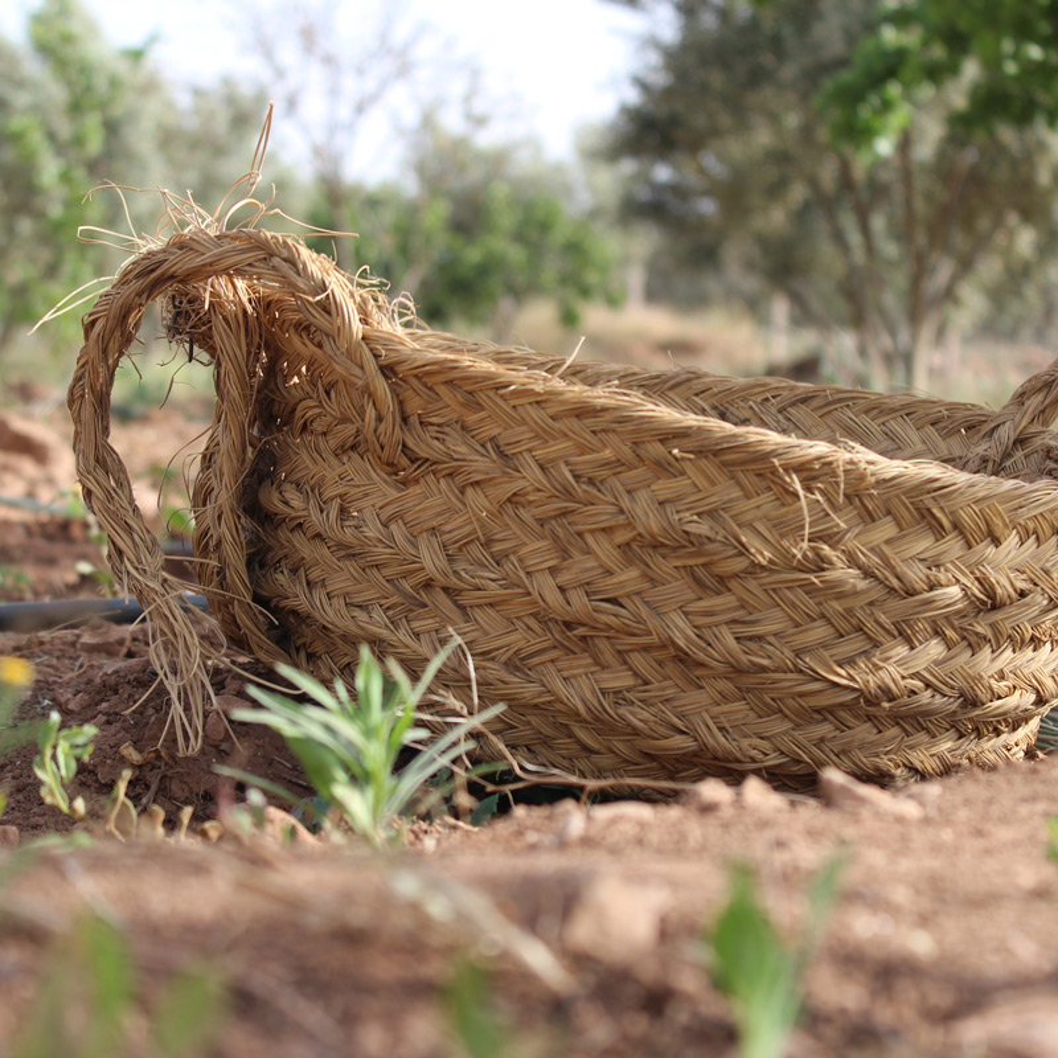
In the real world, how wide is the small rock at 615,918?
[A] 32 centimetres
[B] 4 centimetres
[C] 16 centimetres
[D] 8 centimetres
[B] 4 centimetres
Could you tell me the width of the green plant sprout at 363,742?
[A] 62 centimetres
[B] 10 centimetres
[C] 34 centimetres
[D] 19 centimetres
[B] 10 centimetres
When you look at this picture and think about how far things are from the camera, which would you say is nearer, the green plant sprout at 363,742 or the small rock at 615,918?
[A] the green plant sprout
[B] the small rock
[B] the small rock
